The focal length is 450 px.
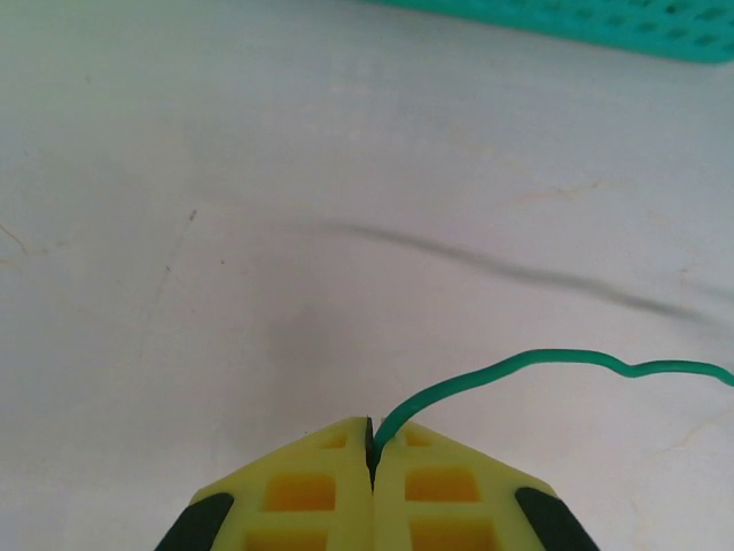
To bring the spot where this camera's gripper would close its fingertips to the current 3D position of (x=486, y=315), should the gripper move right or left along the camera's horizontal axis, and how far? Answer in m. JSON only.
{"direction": "right", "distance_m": 0.036}

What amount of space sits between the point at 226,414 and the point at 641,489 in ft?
0.429

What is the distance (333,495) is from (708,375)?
14.2 cm

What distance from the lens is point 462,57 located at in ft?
0.508

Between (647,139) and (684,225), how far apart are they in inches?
1.29

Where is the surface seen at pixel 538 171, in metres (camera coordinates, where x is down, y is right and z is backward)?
(-0.035, 0.058, -0.152)

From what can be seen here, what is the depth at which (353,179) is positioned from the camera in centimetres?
14.5

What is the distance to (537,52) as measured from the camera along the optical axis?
6.24 inches

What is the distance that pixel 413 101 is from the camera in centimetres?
15.1

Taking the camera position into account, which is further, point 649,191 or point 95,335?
point 649,191

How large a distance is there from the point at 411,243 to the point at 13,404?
0.405ft

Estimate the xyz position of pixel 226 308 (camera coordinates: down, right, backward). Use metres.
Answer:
(0.010, -0.042, -0.135)

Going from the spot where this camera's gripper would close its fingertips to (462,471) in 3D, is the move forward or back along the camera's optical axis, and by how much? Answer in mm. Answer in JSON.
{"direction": "back", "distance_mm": 23}

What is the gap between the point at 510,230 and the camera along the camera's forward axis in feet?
0.486

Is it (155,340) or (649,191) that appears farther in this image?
(649,191)

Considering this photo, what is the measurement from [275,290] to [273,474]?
0.074 metres

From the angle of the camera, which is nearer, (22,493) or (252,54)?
(22,493)

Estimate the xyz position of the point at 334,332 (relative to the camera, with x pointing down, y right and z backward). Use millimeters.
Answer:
(17, -10, -137)

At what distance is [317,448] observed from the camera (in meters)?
0.078

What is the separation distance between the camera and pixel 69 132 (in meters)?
0.137

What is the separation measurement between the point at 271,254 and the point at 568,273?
0.316ft

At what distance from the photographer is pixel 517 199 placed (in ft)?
0.492

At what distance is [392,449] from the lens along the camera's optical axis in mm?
77

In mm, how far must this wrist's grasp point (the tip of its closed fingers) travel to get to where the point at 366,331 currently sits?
48

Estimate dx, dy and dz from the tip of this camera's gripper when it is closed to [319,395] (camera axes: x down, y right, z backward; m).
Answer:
(0.001, -0.016, -0.041)
